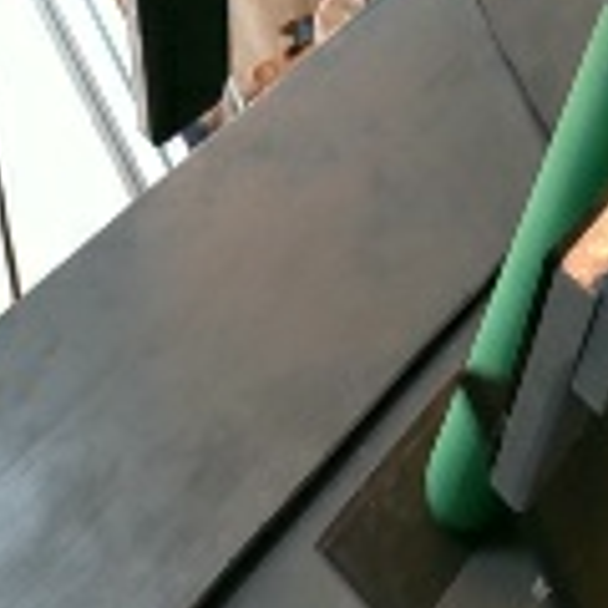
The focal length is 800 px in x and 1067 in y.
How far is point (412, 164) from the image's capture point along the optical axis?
0.532 metres

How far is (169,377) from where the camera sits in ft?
1.442

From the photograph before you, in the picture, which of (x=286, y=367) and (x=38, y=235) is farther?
(x=38, y=235)

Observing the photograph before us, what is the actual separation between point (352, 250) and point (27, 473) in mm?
212

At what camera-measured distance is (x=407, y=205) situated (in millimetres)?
511

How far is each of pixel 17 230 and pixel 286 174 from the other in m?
0.205

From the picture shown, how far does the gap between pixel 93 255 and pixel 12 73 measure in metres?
0.160

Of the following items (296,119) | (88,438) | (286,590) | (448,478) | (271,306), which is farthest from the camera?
(296,119)

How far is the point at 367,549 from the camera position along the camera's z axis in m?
0.258

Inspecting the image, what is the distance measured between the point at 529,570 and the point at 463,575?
0.082 ft

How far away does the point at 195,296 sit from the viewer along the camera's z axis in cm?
47.2

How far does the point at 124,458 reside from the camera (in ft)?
1.345

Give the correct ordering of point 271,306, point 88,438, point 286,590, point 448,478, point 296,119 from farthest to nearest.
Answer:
point 296,119
point 271,306
point 88,438
point 286,590
point 448,478

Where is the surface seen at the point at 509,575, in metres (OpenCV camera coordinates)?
(0.063, 0.062, 0.238)

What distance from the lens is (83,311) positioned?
46.8 centimetres

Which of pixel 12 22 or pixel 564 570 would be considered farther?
pixel 12 22

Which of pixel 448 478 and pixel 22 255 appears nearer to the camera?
pixel 448 478

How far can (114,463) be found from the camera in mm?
409

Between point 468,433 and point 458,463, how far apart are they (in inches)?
0.44

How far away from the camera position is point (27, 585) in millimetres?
372

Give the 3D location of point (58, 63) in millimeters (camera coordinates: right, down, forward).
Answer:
(-182, -132, 597)

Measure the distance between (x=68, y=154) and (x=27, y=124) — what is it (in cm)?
3.2

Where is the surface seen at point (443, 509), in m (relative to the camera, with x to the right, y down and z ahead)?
(0.046, 0.051, 0.260)
